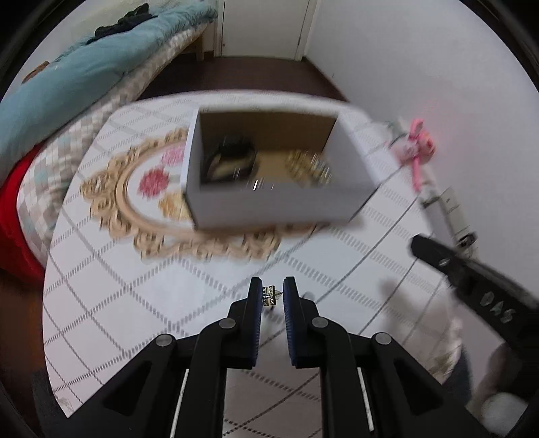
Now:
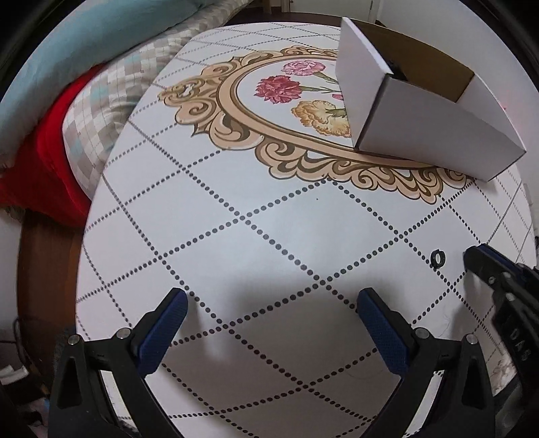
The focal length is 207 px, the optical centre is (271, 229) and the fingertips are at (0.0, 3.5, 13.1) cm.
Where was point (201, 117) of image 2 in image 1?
[105, 211]
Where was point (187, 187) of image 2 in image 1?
[98, 267]
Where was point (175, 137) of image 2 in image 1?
[90, 229]
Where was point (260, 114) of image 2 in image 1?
[139, 208]
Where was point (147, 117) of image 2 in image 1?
[73, 209]
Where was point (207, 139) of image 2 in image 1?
[107, 232]
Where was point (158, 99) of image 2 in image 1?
[80, 191]
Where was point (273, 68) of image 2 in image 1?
[154, 159]
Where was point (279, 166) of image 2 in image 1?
[146, 251]
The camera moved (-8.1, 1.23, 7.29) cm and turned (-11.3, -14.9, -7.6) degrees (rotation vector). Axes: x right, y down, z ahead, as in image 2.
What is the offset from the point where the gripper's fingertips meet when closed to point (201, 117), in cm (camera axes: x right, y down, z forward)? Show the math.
In image 1: (105, 211)
Lens distortion: too large to triangulate
Depth ≈ 15.6 cm
Right of the camera ≈ -6.2 cm
Down from the camera ≈ -9.9 cm
Offset = (right, down, depth) - fingertips = (-6.2, -9.9, 15.6) - (0.0, 3.5, 13.1) = (-6.2, -13.4, 2.5) cm
Between the fingers? no
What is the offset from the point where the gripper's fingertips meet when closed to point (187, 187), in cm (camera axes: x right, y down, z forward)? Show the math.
In image 1: (98, 267)
Lens distortion: too large to triangulate
Depth ≈ 13.7 cm
Right of the camera ≈ -6.0 cm
Down from the camera ≈ -3.0 cm
Offset = (right, down, depth) - fingertips = (-6.0, -3.0, 13.7) - (0.0, 3.5, 13.1) = (-6.0, -6.5, 0.6) cm
Between the fingers? no
